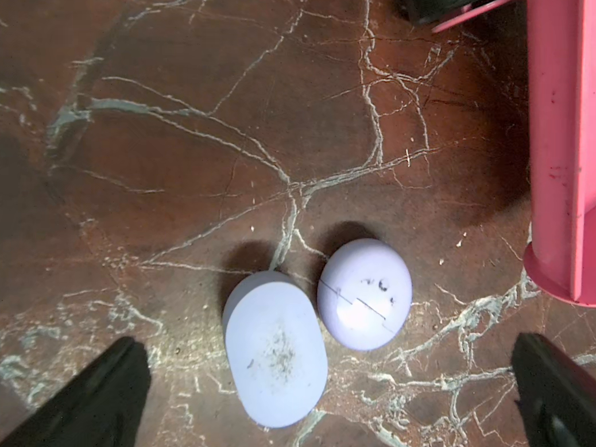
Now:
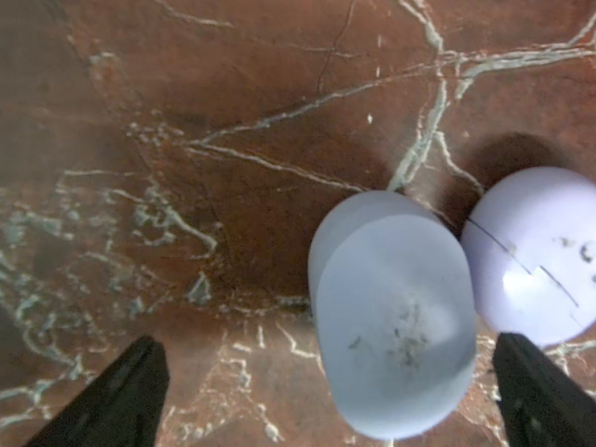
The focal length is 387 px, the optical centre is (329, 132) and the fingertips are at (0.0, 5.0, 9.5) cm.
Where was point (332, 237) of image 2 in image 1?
[231, 304]
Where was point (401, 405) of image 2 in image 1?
[284, 399]
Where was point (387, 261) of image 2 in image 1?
[263, 311]
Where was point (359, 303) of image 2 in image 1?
[249, 339]
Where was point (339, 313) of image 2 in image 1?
[238, 348]
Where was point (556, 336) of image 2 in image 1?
[379, 342]
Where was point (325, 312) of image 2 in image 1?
[230, 348]
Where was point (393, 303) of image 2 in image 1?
[269, 335]
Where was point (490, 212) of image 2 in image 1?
[327, 272]
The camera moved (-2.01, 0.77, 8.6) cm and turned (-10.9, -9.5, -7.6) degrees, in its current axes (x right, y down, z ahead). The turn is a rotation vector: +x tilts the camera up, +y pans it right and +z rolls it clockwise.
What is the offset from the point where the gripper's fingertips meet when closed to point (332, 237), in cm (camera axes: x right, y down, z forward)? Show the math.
Match in image 1: (231, 304)
Lens distortion: small
With the camera's turn undone = (231, 304) rotated by (10.9, 9.5, 7.6) degrees = (286, 209)
Shift in x = 286 − 332 = -46 px
Pixels from centre = 286 − 329 = -43 px
Depth = (focal length × move right − pixels from centre × move ahead) / shift = (387 × (-2.01) − (-43) × 8.6) / (-46) = (-777.87 − (-369.8)) / (-46) = -408.07 / (-46) = 8.9 cm
Right of the camera = (x − centre x) × depth / focal length = (332 − 329) × 8.9 / 387 = 0.1 cm
Down from the camera = (y − centre y) × depth / focal length = (237 − 132) × 8.9 / 387 = 2.4 cm
From the fingertips = (right, down, depth) − fingertips = (0.1, 2.4, 8.9) − (0.0, 5.0, 9.5) = (0.1, -2.6, -0.6) cm
Between the fingers? no
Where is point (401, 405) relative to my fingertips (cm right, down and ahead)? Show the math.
Match in image 1: (284, 399)
Lens distortion: small
With the camera's turn undone = (284, 399) rotated by (10.9, 9.5, 7.6) degrees = (323, 297)
Shift in y = 297 − 405 = -108 px
Pixels from centre = 297 − 132 = 165 px
Depth = (focal length × move down − pixels from centre × move ahead) / shift = (387 × 0.77 − 165 × 8.6) / (-108) = (297.99 − 1419) / (-108) = -1121.01 / (-108) = 10.4 cm
Right of the camera ≈ 1.9 cm
Down from the camera ≈ 6.9 cm
From the fingertips = (right, down, depth) − fingertips = (1.9, 6.9, 10.4) − (0.0, 5.0, 9.5) = (1.9, 1.9, 0.9) cm
Between the fingers? no
